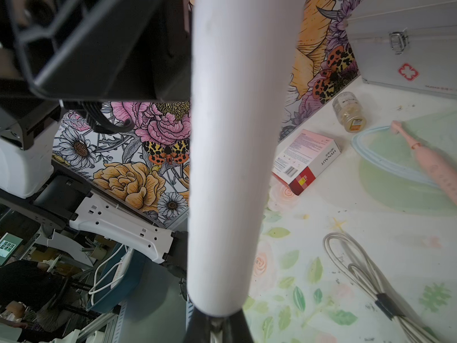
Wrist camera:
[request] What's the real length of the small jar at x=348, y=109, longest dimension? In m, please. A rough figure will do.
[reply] 0.09 m.
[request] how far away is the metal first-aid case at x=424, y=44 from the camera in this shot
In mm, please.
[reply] 310 mm.
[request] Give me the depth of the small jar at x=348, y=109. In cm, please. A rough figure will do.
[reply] 42 cm.
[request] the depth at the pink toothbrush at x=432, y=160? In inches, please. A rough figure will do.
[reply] 11 in.
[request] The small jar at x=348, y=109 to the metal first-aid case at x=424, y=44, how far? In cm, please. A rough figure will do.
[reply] 13 cm.
